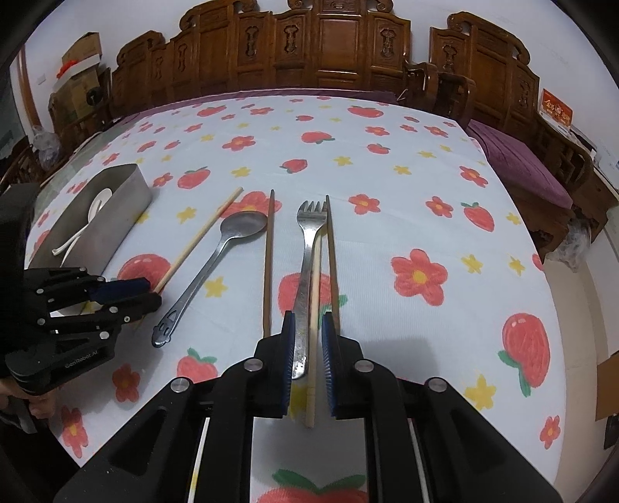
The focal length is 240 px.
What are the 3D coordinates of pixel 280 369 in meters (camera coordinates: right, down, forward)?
(-0.010, 0.039, 0.079)

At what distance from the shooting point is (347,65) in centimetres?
86.2

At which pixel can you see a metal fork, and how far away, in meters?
[308, 251], 0.208 meters

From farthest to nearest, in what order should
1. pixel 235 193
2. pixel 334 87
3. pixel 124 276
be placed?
1. pixel 334 87
2. pixel 235 193
3. pixel 124 276

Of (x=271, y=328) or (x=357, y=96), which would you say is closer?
(x=271, y=328)

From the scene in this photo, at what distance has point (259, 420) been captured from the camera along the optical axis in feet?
0.423

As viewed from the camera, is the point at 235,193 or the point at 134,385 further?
the point at 235,193

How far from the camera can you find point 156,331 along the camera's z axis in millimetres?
164

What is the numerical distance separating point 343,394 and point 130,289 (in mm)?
171

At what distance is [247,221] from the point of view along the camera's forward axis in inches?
8.91

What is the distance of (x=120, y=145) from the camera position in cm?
45.0

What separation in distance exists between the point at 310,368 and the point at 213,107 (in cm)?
66.1

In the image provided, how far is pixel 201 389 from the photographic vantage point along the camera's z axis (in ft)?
0.225

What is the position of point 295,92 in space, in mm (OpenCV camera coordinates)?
(-59, -774, 898)

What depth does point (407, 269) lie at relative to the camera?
7.75 inches

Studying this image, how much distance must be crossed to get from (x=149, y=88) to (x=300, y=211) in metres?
1.774

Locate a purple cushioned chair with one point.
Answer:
[518,162]

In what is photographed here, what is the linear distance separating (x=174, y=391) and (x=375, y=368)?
2.75 inches

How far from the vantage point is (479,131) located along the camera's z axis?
666mm
